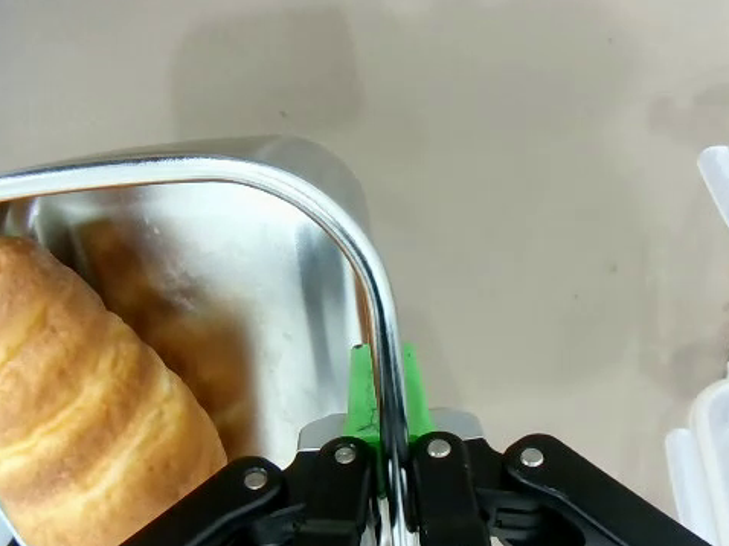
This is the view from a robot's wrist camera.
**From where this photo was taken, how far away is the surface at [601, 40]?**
~23.5 centimeters

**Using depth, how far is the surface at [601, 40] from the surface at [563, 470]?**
~21.8 centimeters

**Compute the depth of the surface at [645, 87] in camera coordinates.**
~24.1 centimeters

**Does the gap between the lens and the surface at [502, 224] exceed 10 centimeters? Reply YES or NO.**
YES

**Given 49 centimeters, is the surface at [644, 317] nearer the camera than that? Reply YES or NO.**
YES

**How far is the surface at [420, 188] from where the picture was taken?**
~28.5 centimeters

